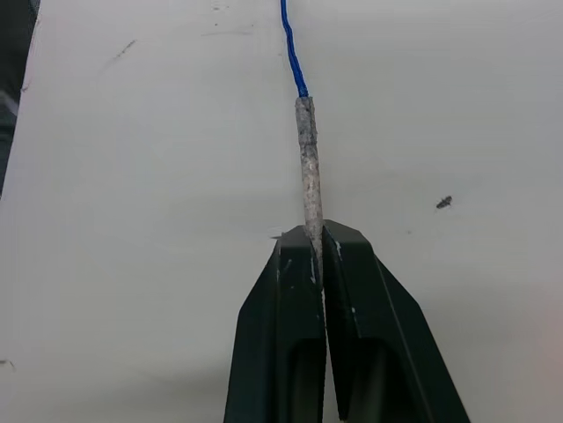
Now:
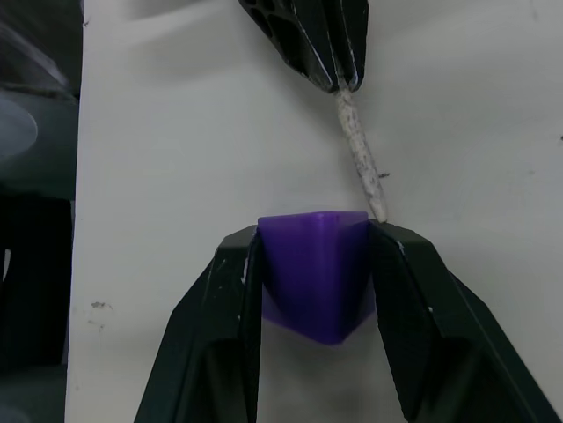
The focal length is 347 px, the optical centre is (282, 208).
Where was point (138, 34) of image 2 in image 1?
[76, 99]
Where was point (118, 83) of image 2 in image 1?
[51, 142]
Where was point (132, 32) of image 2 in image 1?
[70, 96]
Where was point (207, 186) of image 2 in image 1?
[125, 243]
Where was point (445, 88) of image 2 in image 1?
[344, 160]
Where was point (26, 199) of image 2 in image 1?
out of view
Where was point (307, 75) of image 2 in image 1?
moved
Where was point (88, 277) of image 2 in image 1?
out of view
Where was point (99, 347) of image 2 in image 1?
out of view
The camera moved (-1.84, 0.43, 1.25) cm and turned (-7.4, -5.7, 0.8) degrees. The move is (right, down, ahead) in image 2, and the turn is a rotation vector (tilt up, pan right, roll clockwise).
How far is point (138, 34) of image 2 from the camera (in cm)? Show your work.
Same point in image 1: (76, 99)
Lens distortion: small
Corrected for the turn = (76, 99) rotated by (7.4, 5.7, -0.8) degrees = (110, 57)
Shift in x = 110 - 138 = -28 px
Pixels from centre = 110 - 282 = -172 px
Depth = (focal length · move right - pixels from centre · move ahead) / shift = (347 · (-1.84) - (-172) · 1.25) / (-28) = (-638.48 - (-215)) / (-28) = -423.48 / (-28) = 15.1 cm
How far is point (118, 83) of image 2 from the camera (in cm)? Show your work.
Same point in image 1: (51, 142)
Lens distortion: small
Corrected for the turn = (51, 142) rotated by (7.4, 5.7, -0.8) degrees = (90, 102)
Shift in x = 90 - 118 = -28 px
Pixels from centre = 90 - 282 = -192 px
Depth = (focal length · move right - pixels from centre · move ahead) / shift = (347 · (-1.84) - (-192) · 1.25) / (-28) = (-638.48 - (-240)) / (-28) = -398.48 / (-28) = 14.2 cm
